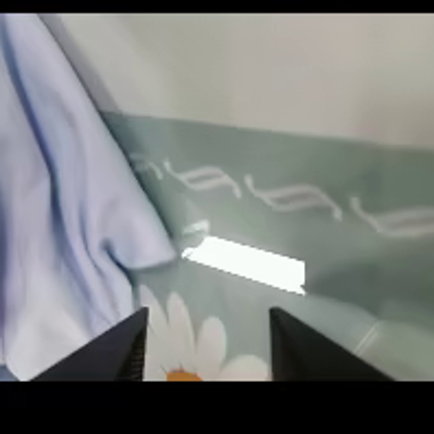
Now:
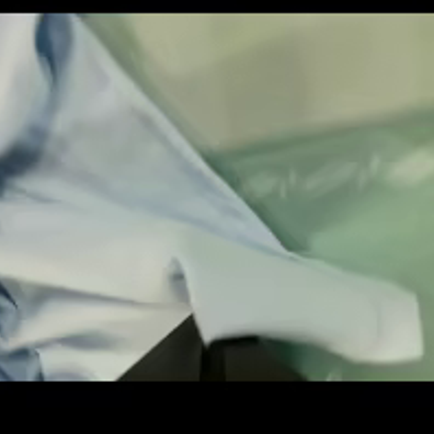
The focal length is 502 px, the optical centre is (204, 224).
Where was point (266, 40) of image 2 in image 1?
out of view
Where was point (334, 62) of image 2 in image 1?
out of view
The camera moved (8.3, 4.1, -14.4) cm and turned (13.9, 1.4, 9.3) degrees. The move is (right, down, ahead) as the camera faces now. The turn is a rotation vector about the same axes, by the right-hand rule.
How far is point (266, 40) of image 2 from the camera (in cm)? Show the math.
Match in image 1: out of view, so can't triangulate
Depth by eye ≈ 20.9 cm
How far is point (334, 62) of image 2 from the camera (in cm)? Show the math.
Match in image 1: out of view, so can't triangulate
Depth by eye ≈ 19.7 cm
